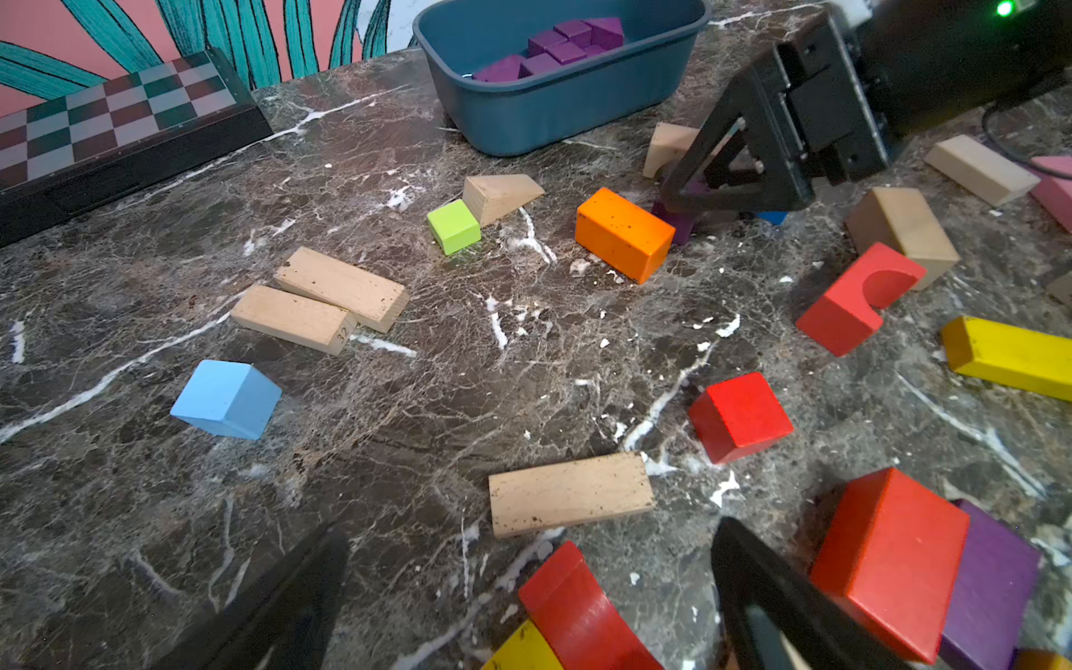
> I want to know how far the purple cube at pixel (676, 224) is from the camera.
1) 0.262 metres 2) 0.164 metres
1
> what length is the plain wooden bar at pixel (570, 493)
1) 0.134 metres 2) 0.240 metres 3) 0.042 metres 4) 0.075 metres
4
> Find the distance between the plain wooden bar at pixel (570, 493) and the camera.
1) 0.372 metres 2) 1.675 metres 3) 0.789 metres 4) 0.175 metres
4
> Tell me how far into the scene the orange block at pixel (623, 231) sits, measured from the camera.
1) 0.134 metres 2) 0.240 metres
2
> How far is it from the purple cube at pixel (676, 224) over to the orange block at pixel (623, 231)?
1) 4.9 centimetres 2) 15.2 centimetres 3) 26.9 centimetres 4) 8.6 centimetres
1
